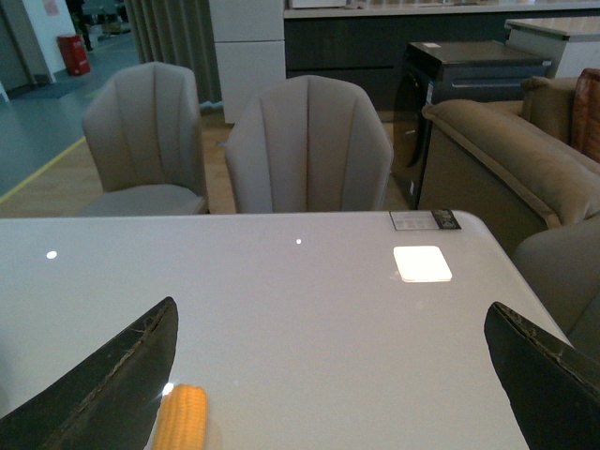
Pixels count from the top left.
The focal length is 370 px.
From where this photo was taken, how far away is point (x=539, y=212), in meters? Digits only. 1.022
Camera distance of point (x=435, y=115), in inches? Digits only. 67.8
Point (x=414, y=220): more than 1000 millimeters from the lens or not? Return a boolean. false
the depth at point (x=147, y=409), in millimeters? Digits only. 84
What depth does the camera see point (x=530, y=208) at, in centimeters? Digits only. 108.2
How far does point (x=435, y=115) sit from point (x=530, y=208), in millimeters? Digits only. 793
